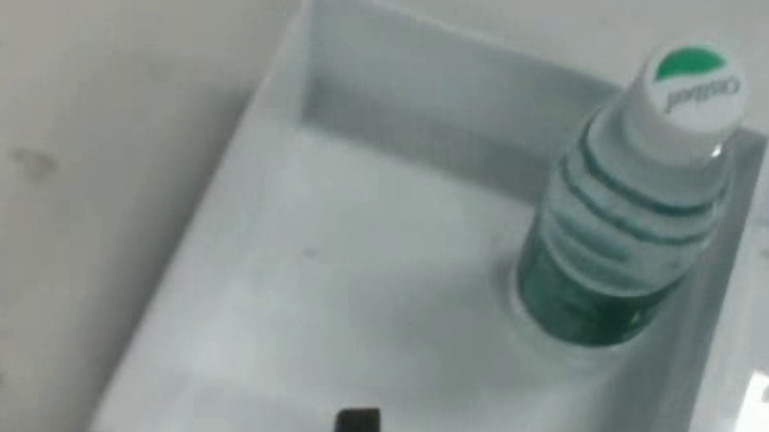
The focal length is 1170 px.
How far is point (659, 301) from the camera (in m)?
0.421
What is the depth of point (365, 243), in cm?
49.8
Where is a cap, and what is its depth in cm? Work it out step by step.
Location: (688, 92)
Endpoints: (643, 142), (727, 59)
Apparent size = √((727 − 643)² + (142 − 59)²) = 118 px
Physical size ≈ 3.3 cm
Depth = focal length × physical size ÷ apparent size = 1170 × 3.3 ÷ 118 = 32.7 cm
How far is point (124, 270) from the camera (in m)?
0.486
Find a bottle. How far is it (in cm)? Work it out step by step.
Location: (628, 214)
Endpoints: (571, 147), (706, 245)
Apparent size = √((706 − 571)² + (245 − 147)²) = 167 px
Physical size ≈ 5.7 cm
Depth = focal length × physical size ÷ apparent size = 1170 × 5.7 ÷ 167 = 39.9 cm
